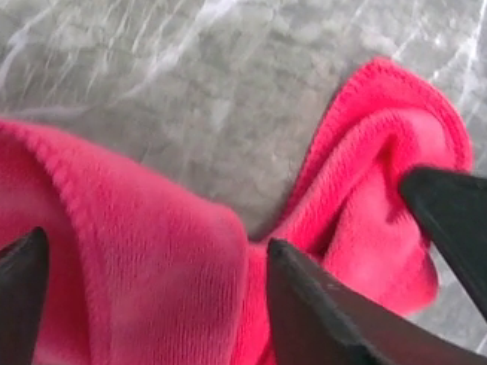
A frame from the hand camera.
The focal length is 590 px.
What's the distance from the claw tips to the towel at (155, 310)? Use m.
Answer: 0.022
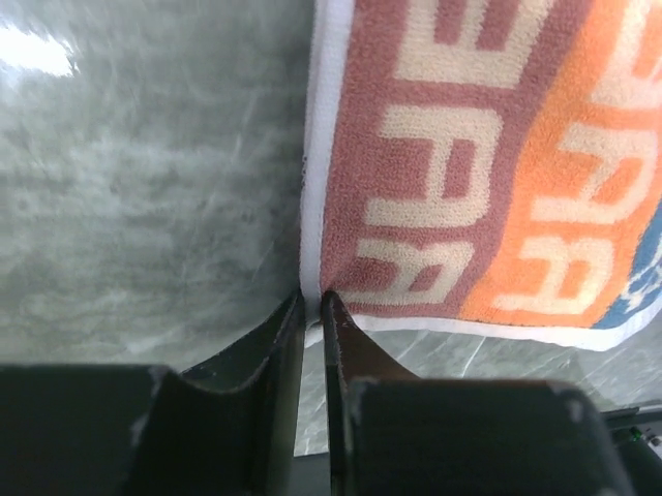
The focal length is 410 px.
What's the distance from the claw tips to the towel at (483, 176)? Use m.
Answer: 0.072
